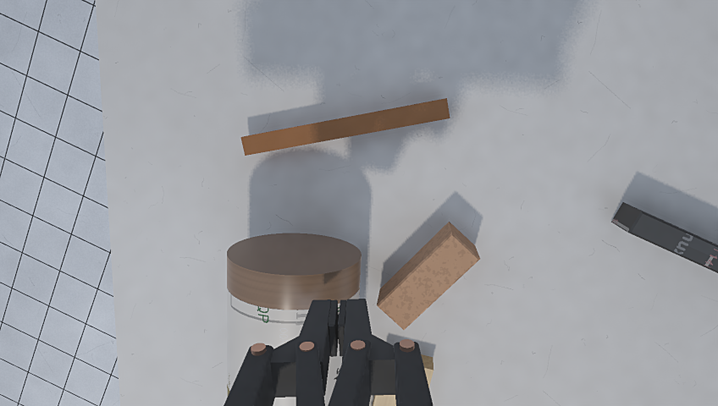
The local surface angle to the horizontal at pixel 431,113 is 0°.
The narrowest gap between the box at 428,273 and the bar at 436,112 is 0.05 m.
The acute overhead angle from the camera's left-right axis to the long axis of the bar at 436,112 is 11°.
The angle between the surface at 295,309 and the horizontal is 13°.
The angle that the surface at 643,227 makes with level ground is 0°.
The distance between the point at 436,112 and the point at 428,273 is 0.08 m.
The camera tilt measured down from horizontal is 76°.
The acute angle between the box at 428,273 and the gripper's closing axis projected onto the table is 45°.
